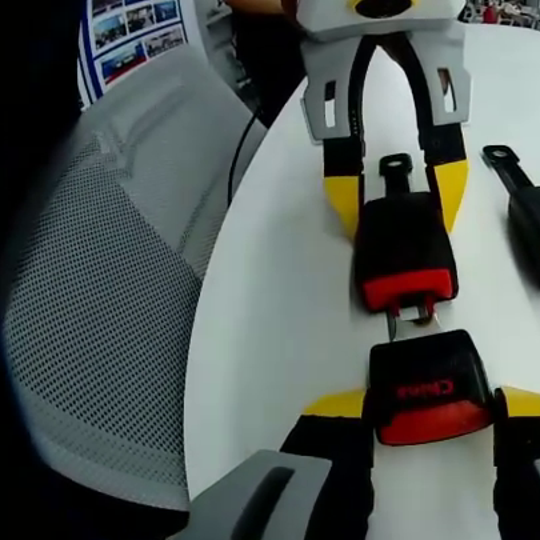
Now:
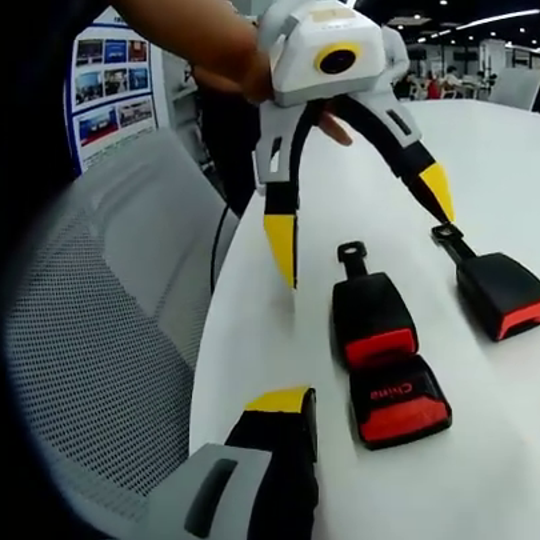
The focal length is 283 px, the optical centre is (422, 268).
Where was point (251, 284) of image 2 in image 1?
[273, 200]
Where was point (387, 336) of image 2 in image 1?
[420, 275]
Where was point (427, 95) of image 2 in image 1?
[482, 20]
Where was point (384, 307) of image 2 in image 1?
[422, 239]
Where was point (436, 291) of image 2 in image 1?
[483, 219]
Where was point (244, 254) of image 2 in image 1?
[270, 167]
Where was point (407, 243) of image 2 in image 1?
hidden
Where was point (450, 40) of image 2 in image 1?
out of view
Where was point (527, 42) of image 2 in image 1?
out of view
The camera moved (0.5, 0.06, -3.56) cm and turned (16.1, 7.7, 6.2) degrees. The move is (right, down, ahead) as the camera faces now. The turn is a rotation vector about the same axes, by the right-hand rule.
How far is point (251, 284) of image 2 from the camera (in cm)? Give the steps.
Match in image 1: (273, 200)
Lens distortion: too large to triangulate
Estimated depth ≈ 25.6 cm
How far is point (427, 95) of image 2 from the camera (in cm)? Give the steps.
Match in image 1: (482, 20)
Lens distortion: too large to triangulate
Estimated depth ≈ 475.1 cm
